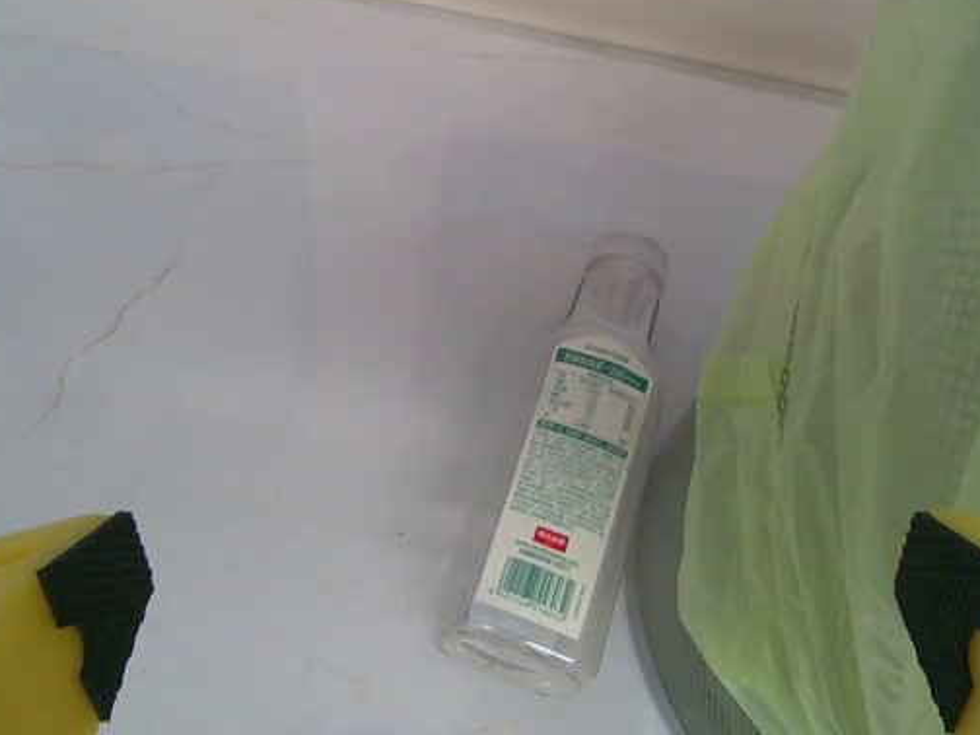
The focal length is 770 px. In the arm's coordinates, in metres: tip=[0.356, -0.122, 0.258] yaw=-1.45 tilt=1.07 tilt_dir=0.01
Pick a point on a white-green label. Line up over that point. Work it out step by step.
White-green label: pixel (539, 574)
Where the gripper would land: (392, 719)
Gap right in the image ≈ 0.043 m
Gap up in the image ≈ 0.039 m
Image right, in the arm's axes = (cos(yaw), sin(yaw)) = (cos(-1.45), sin(-1.45)) = (0.121, -0.993)
Image up, in the arm's axes = (-sin(yaw), cos(yaw)) = (0.993, 0.121)
Move = gap right · image right + gap up · image up = 0.043 · (0.121, -0.993) + 0.039 · (0.993, 0.121) = (0.044, -0.038) m
New position = tip + move = (0.356, -0.122) + (0.044, -0.038) = (0.400, -0.160) m
Length of the move = √(0.044² + (-0.038)²) = 0.058 m
Lined up already (within 0.02 m)? 0.058 ≥ 0.02, so no
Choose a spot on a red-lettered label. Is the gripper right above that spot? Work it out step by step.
Red-lettered label: pixel (545, 535)
Where the gripper would land: (392, 719)
Gap right in the image ≈ 0.046 m
Gap up in the image ≈ 0.053 m
Image right, in the arm's axes = (cos(yaw), sin(yaw)) = (cos(-1.45), sin(-1.45)) = (0.121, -0.993)
Image up, in the arm's axes = (-sin(yaw), cos(yaw)) = (0.993, 0.121)
Move = gap right · image right + gap up · image up = 0.046 · (0.121, -0.993) + 0.053 · (0.993, 0.121) = (0.058, -0.039) m
New position = tip + move = (0.356, -0.122) + (0.058, -0.039) = (0.414, -0.161) m
Length of the move = √(0.058² + (-0.039)²) = 0.070 m
Lined up (within 0.02 m)? 0.070 ≥ 0.02, so no
